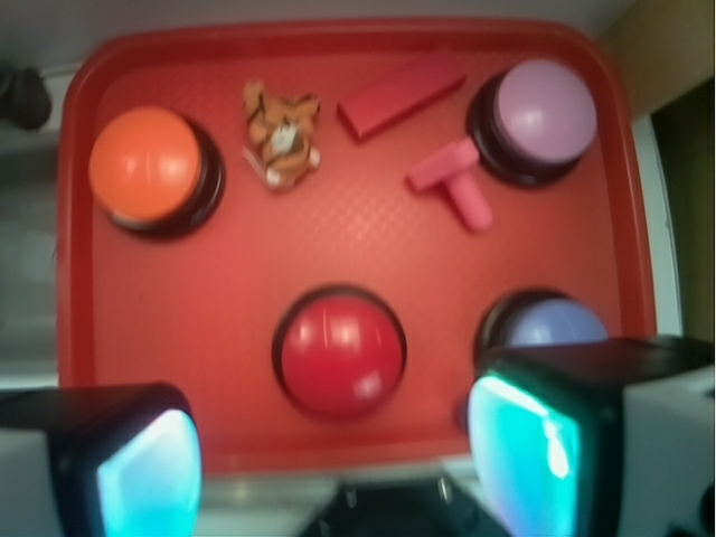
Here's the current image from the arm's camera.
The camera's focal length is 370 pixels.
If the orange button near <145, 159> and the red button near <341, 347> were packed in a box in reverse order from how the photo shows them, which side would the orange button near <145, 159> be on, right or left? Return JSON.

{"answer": "right"}

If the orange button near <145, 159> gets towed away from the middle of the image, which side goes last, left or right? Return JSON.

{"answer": "right"}

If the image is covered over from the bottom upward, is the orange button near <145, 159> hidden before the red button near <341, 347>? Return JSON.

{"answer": "no"}

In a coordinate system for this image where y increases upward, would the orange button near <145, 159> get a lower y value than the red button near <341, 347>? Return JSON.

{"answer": "no"}

